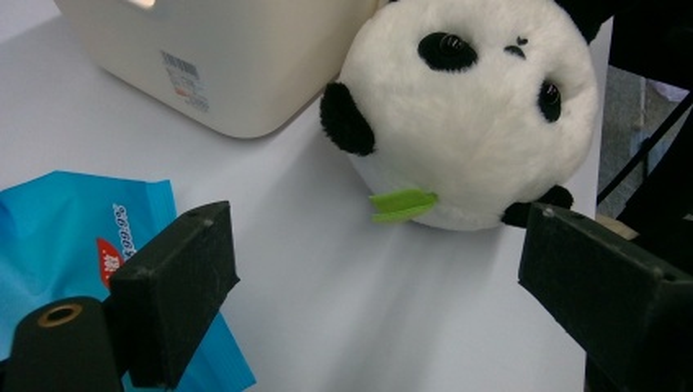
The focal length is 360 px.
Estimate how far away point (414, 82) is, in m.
0.155
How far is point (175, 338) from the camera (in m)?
0.068
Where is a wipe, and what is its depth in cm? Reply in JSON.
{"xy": [77, 218], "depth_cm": 13.4}
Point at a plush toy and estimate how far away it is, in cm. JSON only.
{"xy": [458, 105], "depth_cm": 14.8}
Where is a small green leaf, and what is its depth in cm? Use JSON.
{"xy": [401, 206], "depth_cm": 16.3}
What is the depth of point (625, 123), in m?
1.355
